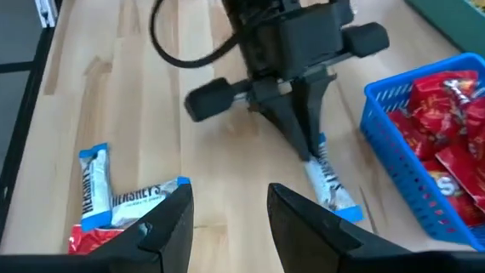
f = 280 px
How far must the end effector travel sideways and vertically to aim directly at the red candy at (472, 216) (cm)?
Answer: right: 20.6 / down: 7.5
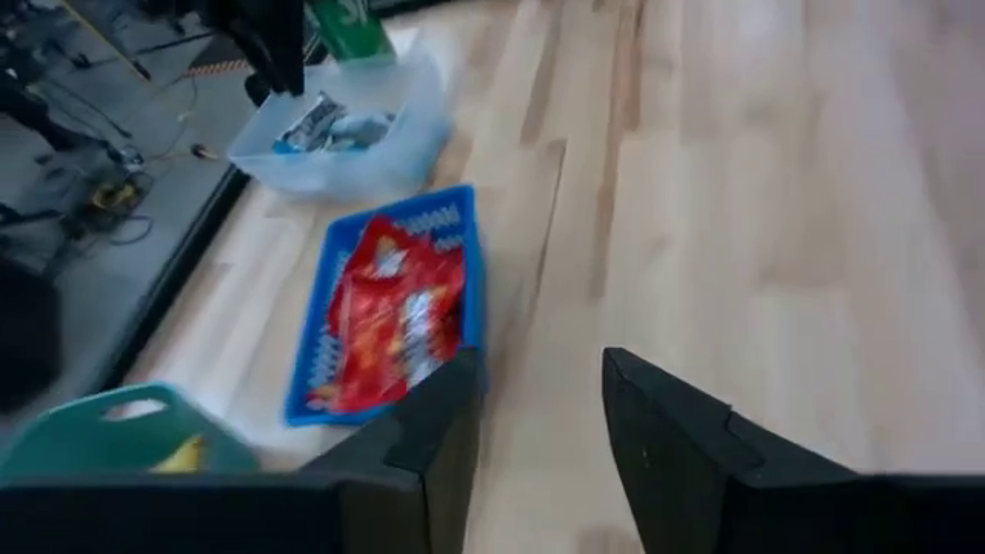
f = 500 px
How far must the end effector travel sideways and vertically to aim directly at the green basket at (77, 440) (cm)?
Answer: left: 28.7 / down: 15.4
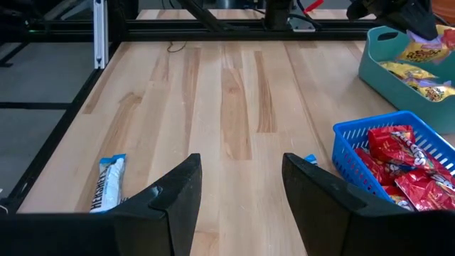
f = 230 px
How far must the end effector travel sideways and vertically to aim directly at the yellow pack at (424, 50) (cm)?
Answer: right: 27.7 / up: 4.1
